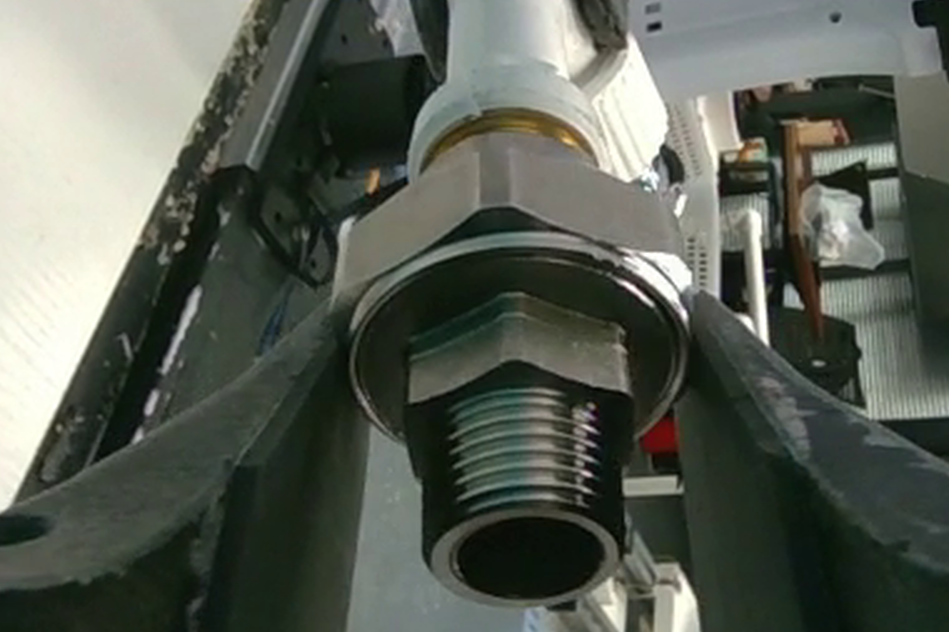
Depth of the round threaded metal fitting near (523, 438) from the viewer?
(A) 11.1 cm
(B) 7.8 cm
(A) 11.1 cm
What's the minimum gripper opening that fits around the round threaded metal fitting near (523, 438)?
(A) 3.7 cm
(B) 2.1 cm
(B) 2.1 cm
